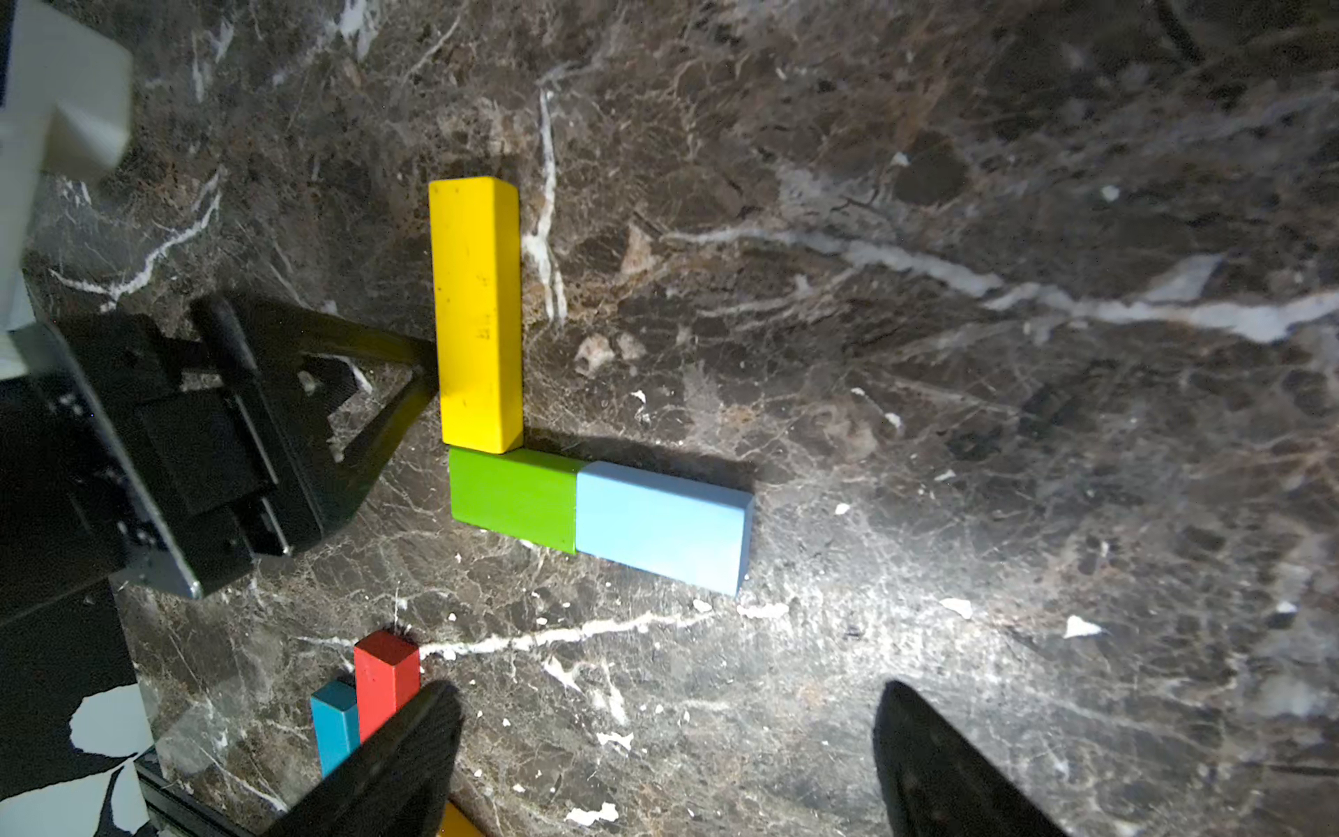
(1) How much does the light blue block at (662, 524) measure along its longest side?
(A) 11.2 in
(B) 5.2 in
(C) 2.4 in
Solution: C
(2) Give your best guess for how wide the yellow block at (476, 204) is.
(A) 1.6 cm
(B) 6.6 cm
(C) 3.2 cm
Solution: C
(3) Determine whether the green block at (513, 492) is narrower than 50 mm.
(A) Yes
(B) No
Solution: A
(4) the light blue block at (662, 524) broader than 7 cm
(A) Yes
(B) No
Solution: B
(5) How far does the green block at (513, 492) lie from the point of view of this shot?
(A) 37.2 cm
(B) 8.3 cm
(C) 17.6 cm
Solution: C
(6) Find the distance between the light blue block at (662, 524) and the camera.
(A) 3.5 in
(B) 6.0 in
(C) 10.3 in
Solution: B
